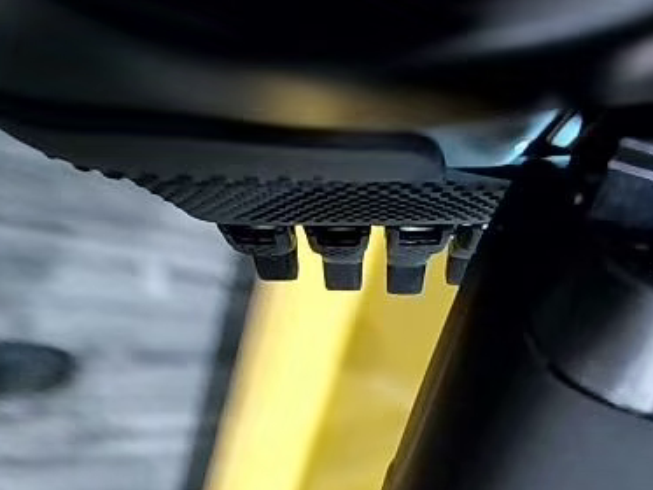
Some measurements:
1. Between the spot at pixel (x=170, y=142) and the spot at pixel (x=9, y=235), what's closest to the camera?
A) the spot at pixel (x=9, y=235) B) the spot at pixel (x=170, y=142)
B) the spot at pixel (x=170, y=142)
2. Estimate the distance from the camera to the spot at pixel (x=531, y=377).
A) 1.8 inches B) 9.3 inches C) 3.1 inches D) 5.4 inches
A) 1.8 inches
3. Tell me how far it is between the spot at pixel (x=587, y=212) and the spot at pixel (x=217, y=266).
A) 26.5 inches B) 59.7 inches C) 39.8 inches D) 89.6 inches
A) 26.5 inches
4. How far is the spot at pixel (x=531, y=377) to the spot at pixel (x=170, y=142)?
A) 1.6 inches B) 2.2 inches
A) 1.6 inches
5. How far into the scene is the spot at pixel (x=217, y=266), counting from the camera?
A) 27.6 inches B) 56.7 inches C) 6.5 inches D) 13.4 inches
A) 27.6 inches
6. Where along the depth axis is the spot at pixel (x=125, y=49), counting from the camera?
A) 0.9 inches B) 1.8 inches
B) 1.8 inches
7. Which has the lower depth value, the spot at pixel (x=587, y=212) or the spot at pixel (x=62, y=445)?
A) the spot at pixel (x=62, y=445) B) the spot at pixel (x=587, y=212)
B) the spot at pixel (x=587, y=212)
